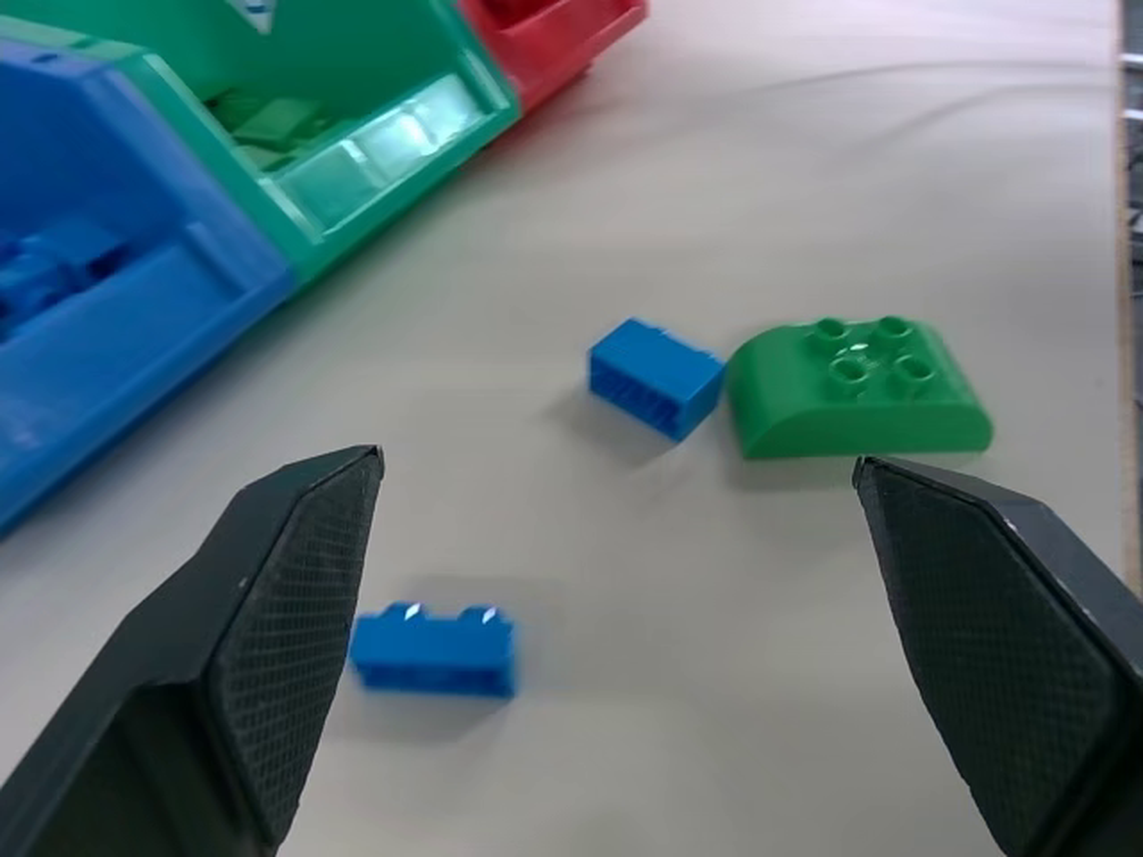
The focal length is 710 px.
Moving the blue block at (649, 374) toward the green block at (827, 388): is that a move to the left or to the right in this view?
right

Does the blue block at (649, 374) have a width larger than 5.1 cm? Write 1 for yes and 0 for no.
0

